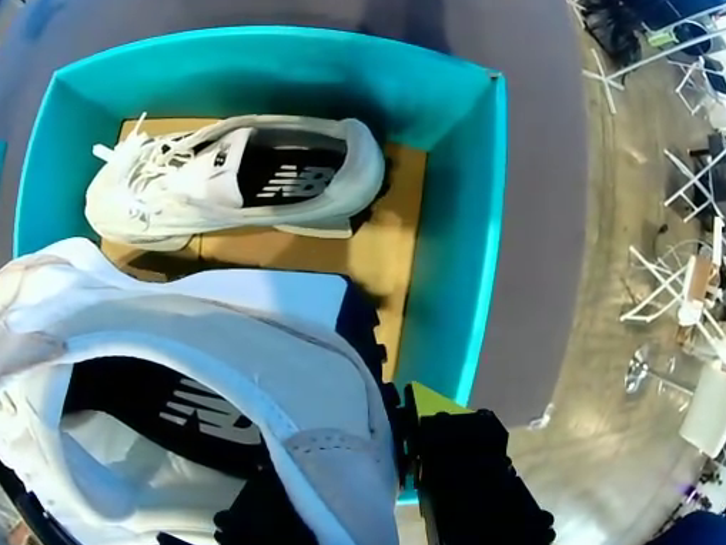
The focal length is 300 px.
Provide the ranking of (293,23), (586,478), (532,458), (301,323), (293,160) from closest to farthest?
(301,323), (293,160), (293,23), (532,458), (586,478)

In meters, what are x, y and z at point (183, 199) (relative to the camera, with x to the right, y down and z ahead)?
(-0.118, -0.047, 0.168)

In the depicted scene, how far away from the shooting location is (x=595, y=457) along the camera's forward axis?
4.597 feet

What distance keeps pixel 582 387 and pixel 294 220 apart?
1.803 m

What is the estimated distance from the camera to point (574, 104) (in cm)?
29.6

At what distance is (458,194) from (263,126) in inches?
5.61

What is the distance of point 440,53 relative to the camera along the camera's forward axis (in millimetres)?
140

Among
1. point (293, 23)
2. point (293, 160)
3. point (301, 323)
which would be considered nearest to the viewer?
point (301, 323)

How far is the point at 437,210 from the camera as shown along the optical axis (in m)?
0.237

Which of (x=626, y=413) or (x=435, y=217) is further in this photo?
(x=626, y=413)

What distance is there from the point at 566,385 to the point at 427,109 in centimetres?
164.8

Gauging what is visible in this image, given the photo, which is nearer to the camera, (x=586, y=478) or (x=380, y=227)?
(x=380, y=227)

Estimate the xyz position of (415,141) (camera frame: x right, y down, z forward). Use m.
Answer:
(0.048, -0.122, 0.260)

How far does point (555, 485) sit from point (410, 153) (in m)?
2.334

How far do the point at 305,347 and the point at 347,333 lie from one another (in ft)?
0.082

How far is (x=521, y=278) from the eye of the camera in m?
0.311

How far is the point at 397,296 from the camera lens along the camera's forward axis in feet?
0.952

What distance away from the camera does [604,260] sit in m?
1.195

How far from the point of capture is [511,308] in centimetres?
31.3

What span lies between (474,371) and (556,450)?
1.905 meters

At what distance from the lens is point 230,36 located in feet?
0.418

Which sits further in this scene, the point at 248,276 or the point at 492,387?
the point at 492,387

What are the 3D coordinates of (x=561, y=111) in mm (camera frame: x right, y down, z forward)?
(260, -215, 295)
